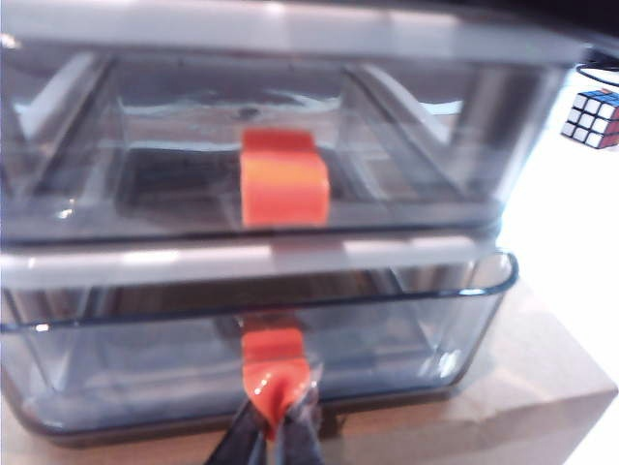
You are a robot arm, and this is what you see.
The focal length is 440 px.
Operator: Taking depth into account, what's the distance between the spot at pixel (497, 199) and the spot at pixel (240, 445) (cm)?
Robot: 8.9 centimetres
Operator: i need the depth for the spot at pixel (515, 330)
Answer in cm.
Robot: 17.3 centimetres
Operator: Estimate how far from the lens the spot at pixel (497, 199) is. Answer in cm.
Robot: 12.1 centimetres
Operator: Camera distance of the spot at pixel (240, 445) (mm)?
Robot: 79 millimetres
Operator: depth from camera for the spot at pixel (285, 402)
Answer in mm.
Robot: 94 millimetres
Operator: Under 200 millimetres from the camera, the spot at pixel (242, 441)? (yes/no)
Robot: yes
